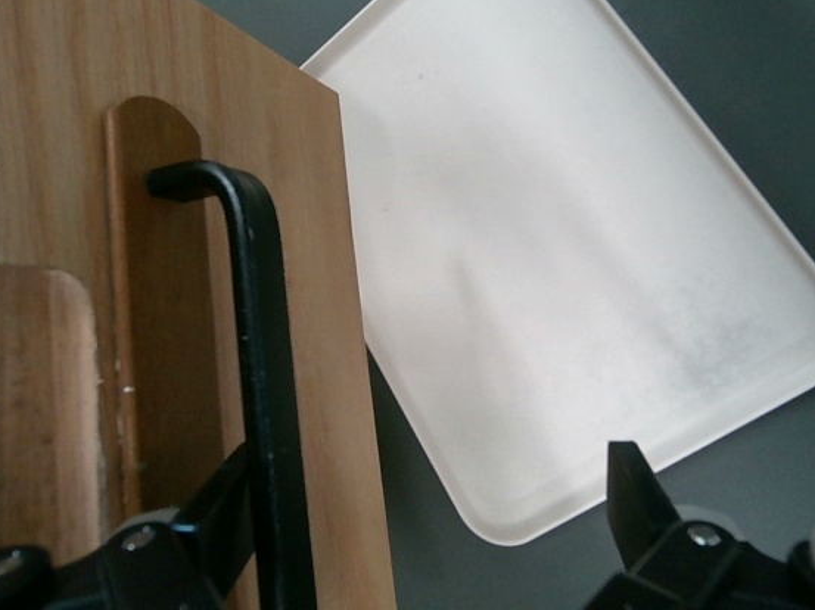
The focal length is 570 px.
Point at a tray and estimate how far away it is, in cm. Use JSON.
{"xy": [582, 282], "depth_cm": 37.1}
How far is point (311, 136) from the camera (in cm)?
23.8
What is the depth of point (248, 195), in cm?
14.1
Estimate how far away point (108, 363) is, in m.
0.14
